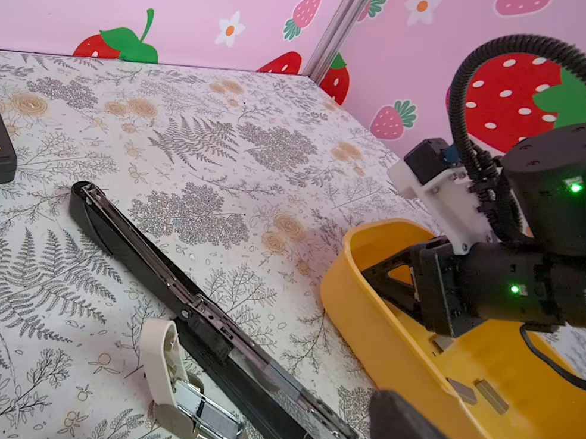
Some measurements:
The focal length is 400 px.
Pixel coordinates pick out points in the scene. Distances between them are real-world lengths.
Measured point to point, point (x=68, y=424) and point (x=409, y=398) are 25.9 cm apart.
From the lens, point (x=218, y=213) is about 43.3 cm away.
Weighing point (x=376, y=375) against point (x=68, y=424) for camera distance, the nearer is point (x=68, y=424).
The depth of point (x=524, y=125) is 74.5 cm.
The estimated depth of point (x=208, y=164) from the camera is 48.3 cm.
